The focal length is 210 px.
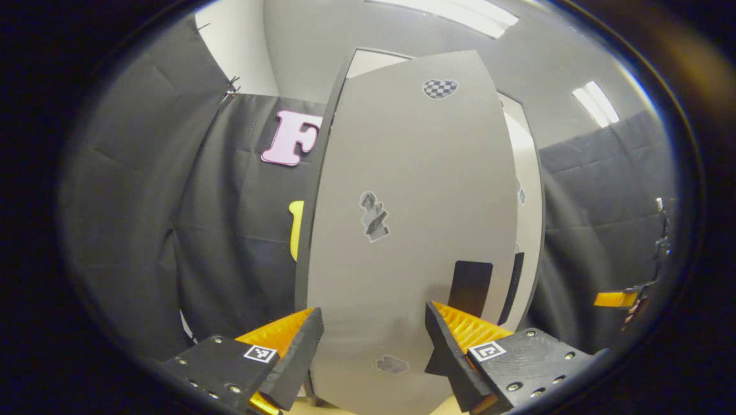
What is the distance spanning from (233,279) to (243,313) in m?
0.174

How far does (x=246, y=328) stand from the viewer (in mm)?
595

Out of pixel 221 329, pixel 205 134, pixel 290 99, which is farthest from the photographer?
pixel 290 99

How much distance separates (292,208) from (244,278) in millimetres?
385

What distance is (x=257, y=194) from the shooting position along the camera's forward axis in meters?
0.748

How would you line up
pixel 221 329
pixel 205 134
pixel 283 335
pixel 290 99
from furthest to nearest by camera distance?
1. pixel 290 99
2. pixel 205 134
3. pixel 221 329
4. pixel 283 335

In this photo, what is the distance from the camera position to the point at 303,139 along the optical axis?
2.815 ft

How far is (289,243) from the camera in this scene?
0.754 meters

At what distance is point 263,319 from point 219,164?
0.775 metres

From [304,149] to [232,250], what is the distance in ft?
1.924

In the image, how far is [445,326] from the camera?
0.331ft

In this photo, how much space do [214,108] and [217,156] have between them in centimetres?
33.5

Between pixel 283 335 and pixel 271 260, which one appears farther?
pixel 271 260

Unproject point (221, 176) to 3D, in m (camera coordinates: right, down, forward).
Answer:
(-0.631, -0.151, 0.696)

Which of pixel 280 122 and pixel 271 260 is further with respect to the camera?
pixel 280 122

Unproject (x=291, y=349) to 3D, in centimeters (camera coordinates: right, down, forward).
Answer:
(-3.9, 8.3, 7.4)

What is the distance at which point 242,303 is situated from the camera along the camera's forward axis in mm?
622

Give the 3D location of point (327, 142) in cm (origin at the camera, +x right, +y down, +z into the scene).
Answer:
(-6.5, -11.9, 30.9)

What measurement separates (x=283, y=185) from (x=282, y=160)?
0.424ft

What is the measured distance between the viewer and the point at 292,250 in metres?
0.733

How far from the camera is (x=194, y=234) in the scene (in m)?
0.599

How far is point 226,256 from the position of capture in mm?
643

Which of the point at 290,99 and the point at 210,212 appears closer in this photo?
the point at 210,212
